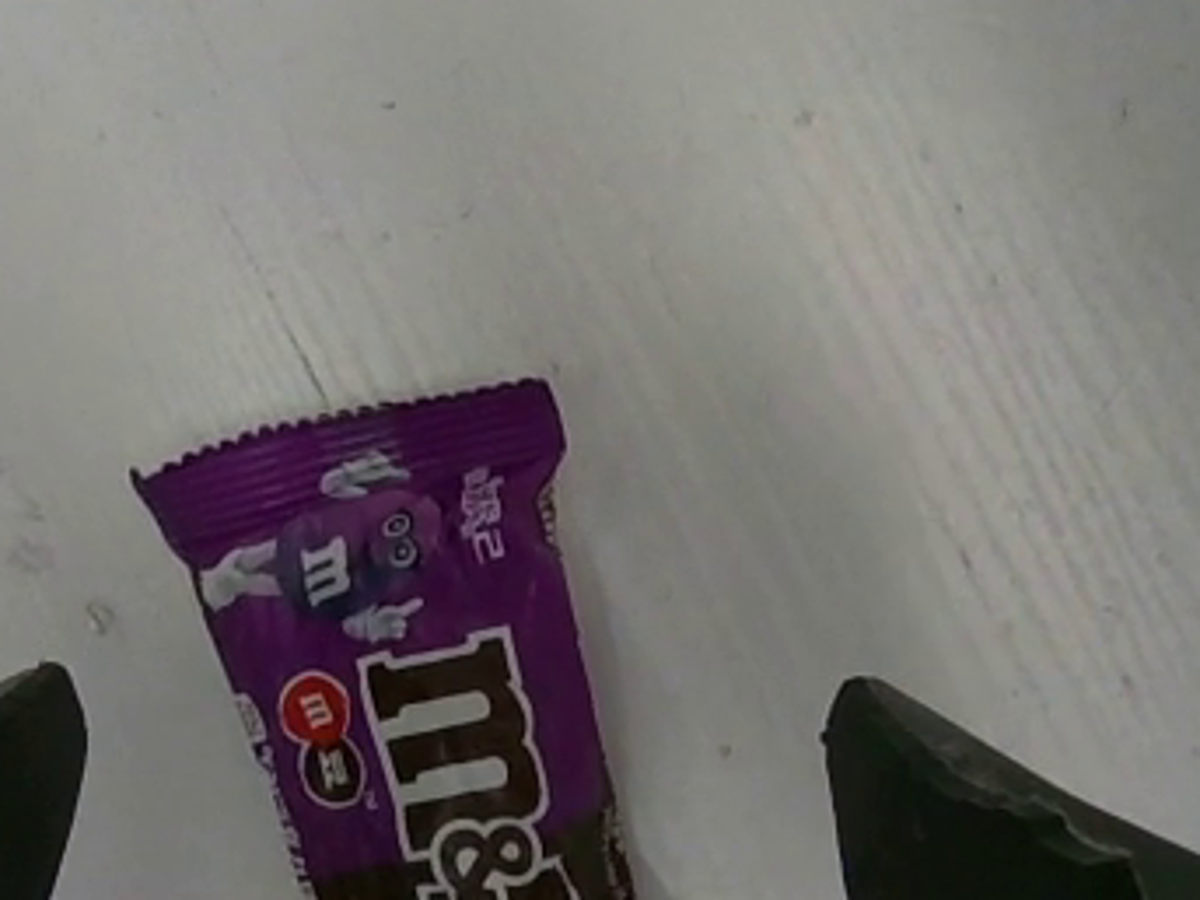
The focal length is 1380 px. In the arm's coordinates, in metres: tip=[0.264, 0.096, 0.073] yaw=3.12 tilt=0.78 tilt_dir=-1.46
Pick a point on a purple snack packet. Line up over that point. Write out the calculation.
Purple snack packet: pixel (372, 555)
Going straight down, the gripper lands at: (502, 639)
Error right in the image ≈ -0.018 m
Error up in the image ≈ 0.011 m
Image right, in the arm's axes = (cos(yaw), sin(yaw)) = (cos(3.12), sin(3.12)) = (-1.000, 0.022)
Image up, in the arm's axes = (-sin(yaw), cos(yaw)) = (-0.022, -1.000)
Move = error right × image right + error up × image up = -0.018 × (-1.000, 0.022) + 0.011 × (-0.022, -1.000) = (0.018, -0.011) m
New position = tip + move = (0.264, 0.096) + (0.018, -0.011) = (0.282, 0.085) m
Distance to move = √(0.018² + (-0.011)²) = 0.021 m
Already lined up (within 0.02 m)? 0.021 ≥ 0.02, so no
